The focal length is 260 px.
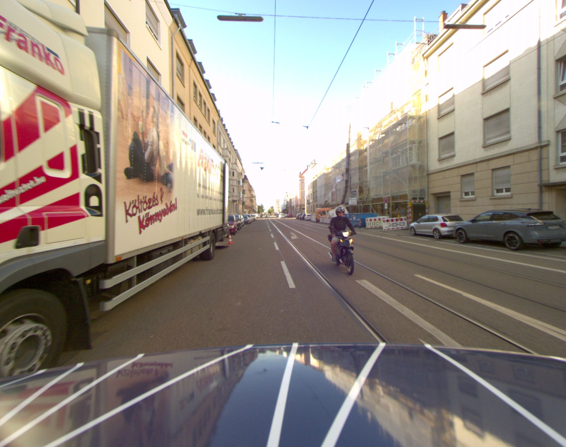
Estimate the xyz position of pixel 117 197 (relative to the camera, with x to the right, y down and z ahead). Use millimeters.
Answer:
(-2149, -342, 3469)

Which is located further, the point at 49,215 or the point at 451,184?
the point at 451,184

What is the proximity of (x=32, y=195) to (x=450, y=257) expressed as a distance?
10.8 m

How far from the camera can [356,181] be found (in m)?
32.8

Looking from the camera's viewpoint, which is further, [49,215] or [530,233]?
[530,233]

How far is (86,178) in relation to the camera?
122 inches

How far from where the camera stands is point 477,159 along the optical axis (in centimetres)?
1574

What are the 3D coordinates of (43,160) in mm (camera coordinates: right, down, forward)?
(-2246, -600, 2531)

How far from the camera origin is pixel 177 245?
5.85m

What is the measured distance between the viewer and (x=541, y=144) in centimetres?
1174

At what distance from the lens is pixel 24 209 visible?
2333mm

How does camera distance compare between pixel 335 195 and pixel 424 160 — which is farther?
pixel 335 195

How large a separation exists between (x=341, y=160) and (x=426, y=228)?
25.6 m

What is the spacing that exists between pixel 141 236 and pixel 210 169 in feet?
16.5

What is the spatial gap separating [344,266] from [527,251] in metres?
9.02

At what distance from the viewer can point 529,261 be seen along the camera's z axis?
8315 mm

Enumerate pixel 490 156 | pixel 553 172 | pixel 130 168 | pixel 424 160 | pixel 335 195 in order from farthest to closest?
1. pixel 335 195
2. pixel 424 160
3. pixel 490 156
4. pixel 553 172
5. pixel 130 168

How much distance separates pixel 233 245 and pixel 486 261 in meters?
11.6

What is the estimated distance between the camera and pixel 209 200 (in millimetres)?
8711

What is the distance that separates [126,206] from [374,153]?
88.8ft

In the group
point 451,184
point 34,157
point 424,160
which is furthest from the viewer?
point 424,160

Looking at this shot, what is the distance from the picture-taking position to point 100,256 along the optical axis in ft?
10.4

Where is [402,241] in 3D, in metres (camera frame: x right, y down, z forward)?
(6.93, 1.01, 14.48)
